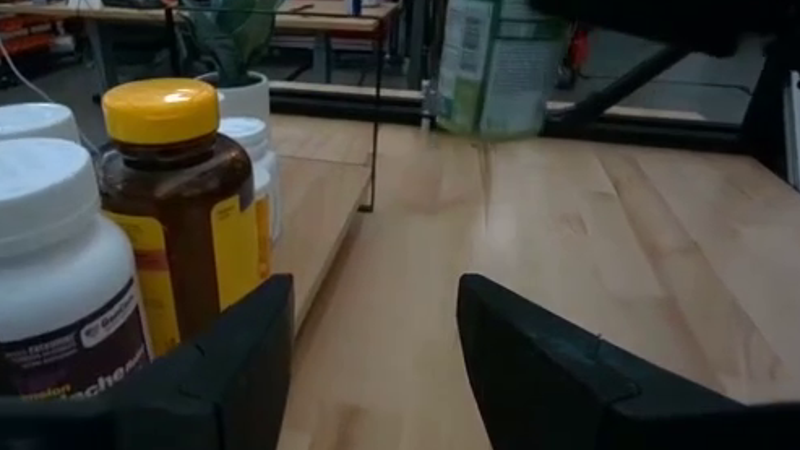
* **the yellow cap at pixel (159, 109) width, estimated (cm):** 4
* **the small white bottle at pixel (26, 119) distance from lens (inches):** 10
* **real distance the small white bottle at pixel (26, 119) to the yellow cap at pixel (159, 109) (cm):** 9
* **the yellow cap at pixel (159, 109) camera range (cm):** 20
